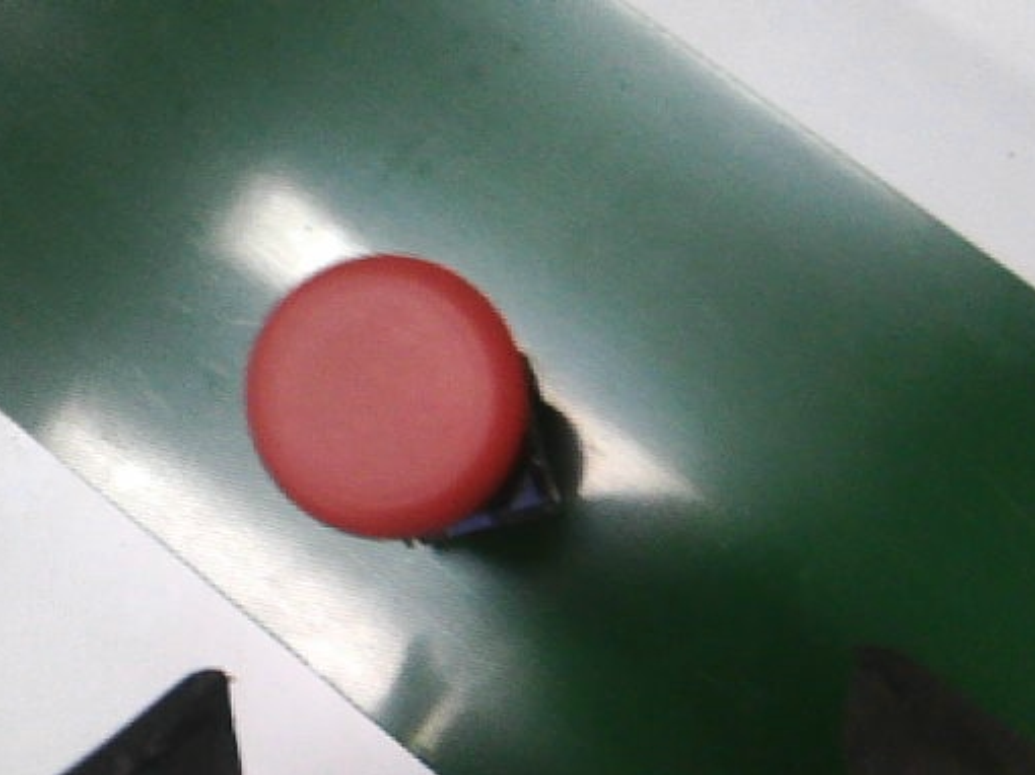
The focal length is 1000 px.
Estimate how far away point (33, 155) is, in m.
0.215
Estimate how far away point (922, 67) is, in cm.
27.0
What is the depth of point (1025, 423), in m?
0.193
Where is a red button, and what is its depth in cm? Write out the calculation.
Location: (388, 396)
Edge pixels: (248, 396), (528, 396)
Apparent span = 528 - 248 = 280 px
True span ≈ 3.4 cm
Depth = focal length * true span / apparent span = 1000 * 3.4 / 280 = 12.1 cm
